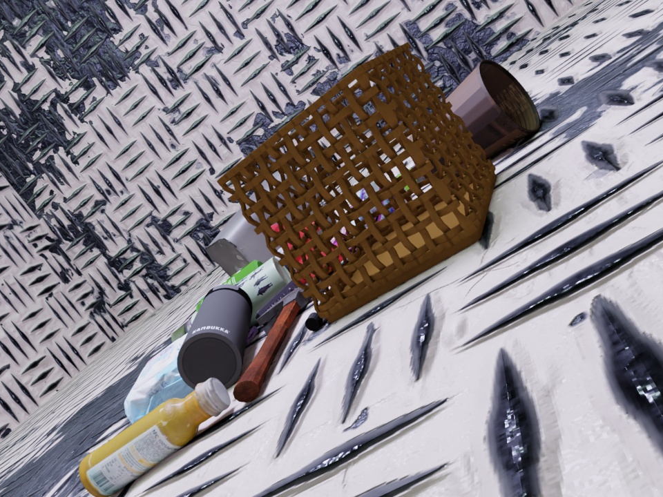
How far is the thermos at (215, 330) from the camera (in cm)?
91.5
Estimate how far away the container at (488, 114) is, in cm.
99.5
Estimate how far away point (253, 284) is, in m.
1.045
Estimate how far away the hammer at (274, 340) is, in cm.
82.2
